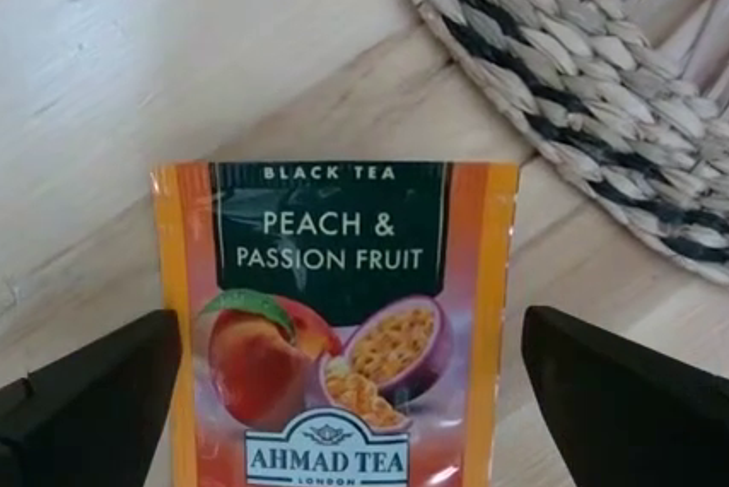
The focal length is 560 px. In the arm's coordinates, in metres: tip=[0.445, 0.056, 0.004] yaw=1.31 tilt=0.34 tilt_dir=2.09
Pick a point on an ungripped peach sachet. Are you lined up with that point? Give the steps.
Ungripped peach sachet: pixel (332, 342)
Going straight down, the gripper lands at: (355, 336)
Gap right in the image ≈ -0.008 m
Gap up in the image ≈ 0.001 m
Image right, in the arm's axes = (cos(yaw), sin(yaw)) = (cos(1.31), sin(1.31)) = (0.258, 0.966)
Image up, in the arm's axes = (-sin(yaw), cos(yaw)) = (-0.966, 0.258)
Move = gap right · image right + gap up · image up = -0.008 · (0.258, 0.966) + 0.001 · (-0.966, 0.258) = (-0.003, -0.007) m
Goal = tip + move = (0.445, 0.056) + (-0.003, -0.007) = (0.442, 0.049) m
Distance to move = √((-0.003)² + (-0.007)²) = 0.008 m
Lined up (within 0.02 m)? 0.008 < 0.02, so yes
